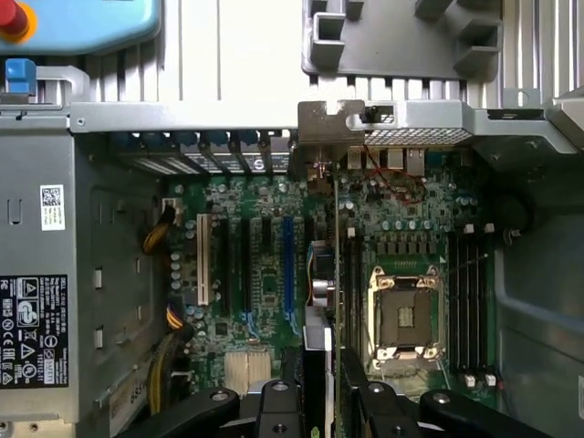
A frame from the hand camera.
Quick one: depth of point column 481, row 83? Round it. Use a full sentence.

The estimated depth of point column 481, row 83 from the camera is 38cm.

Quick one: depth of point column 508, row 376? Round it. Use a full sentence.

The estimated depth of point column 508, row 376 from the camera is 34cm.

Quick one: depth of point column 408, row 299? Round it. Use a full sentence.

The estimated depth of point column 408, row 299 from the camera is 36cm.

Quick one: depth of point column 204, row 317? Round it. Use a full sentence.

The estimated depth of point column 204, row 317 from the camera is 35cm.

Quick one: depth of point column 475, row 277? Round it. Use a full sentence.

The estimated depth of point column 475, row 277 from the camera is 36cm.

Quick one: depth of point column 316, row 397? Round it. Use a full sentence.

The estimated depth of point column 316, row 397 from the camera is 12cm.

